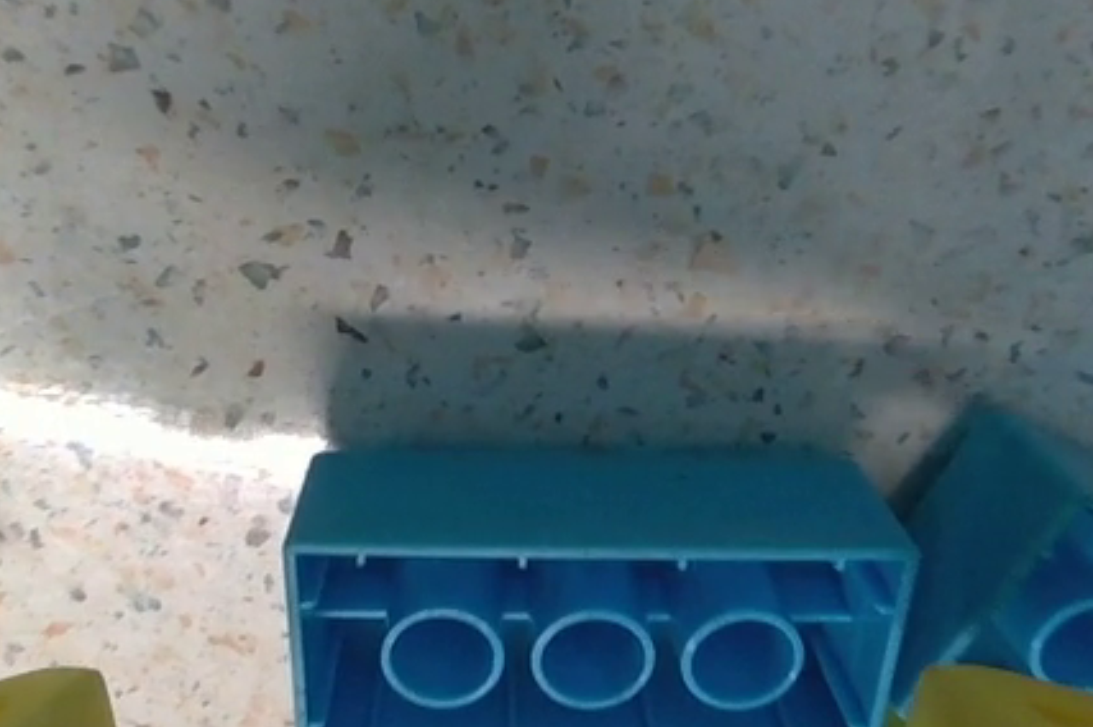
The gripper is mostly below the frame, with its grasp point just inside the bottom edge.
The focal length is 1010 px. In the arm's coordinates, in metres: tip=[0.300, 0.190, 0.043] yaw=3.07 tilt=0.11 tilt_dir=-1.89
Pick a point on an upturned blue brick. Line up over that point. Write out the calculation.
Upturned blue brick: pixel (592, 602)
Where the gripper would land: (503, 624)
Error right in the image ≈ 0.010 m
Error up in the image ≈ 0.003 m
Image right, in the arm's axes = (cos(yaw), sin(yaw)) = (cos(3.07), sin(3.07)) = (-0.997, 0.072)
Image up, in the arm's axes = (-sin(yaw), cos(yaw)) = (-0.072, -0.997)
Move = error right × image right + error up × image up = 0.010 × (-0.997, 0.072) + 0.003 × (-0.072, -0.997) = (-0.010, -0.002) m
New position = tip + move = (0.300, 0.190) + (-0.010, -0.002) = (0.290, 0.188) m
Distance to move = √((-0.010)² + (-0.002)²) = 0.010 m
Already lined up (within 0.02 m)? 0.010 < 0.02, so yes
